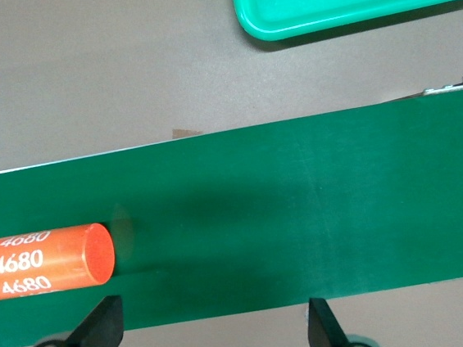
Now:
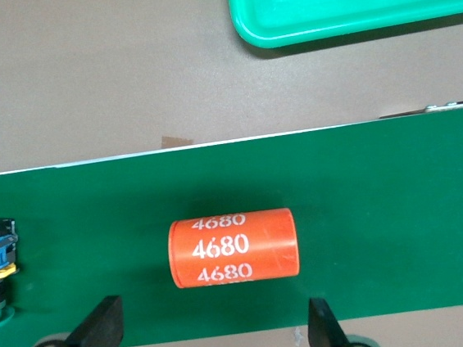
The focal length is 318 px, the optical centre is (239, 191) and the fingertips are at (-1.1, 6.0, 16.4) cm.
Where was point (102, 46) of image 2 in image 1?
[113, 45]
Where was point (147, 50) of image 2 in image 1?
[156, 47]
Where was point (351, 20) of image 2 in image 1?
[351, 11]
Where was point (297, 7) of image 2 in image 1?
[298, 1]
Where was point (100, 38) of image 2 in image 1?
[111, 37]
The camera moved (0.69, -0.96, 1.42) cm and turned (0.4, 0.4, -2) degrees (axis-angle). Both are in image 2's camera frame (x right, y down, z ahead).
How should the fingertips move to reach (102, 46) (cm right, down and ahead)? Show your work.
Same point in image 1: (113, 45)
Lens distortion: small
With the camera's turn undone = (113, 45) rotated by (-0.4, -0.4, 2) degrees = (116, 43)
Disparity in x = 116 - 102 = 14 px
Pixels from centre = 116 - 239 = -123 px
Depth = (focal length * move right - pixels from centre * move ahead) / disparity = (318 * 0.69 - (-123) * 1.42) / 14 = (219.42 - (-174.66)) / 14 = 394.08 / 14 = 28.1 cm
Right of the camera: about -12.2 cm
Down from the camera: about -13.0 cm
Offset = (right, down, depth) - fingertips = (-12.2, -13.0, 28.1) - (-1.1, 6.0, 16.4) = (-11.1, -19.0, 11.7) cm
Between the fingers? no
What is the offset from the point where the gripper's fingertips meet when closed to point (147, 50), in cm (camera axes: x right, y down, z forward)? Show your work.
Same point in image 1: (156, 47)
Lens distortion: small
With the camera's turn undone = (156, 47) rotated by (-0.4, -0.4, 2) degrees = (159, 47)
Disparity in x = 159 - 147 = 12 px
Pixels from centre = 159 - 239 = -80 px
Depth = (focal length * move right - pixels from centre * move ahead) / disparity = (318 * 0.69 - (-80) * 1.42) / 12 = (219.42 - (-113.6)) / 12 = 333.02 / 12 = 27.8 cm
Right of the camera: about -8.2 cm
Down from the camera: about -12.4 cm
Offset = (right, down, depth) - fingertips = (-8.2, -12.4, 27.8) - (-1.1, 6.0, 16.4) = (-7.1, -18.4, 11.4) cm
Between the fingers? no
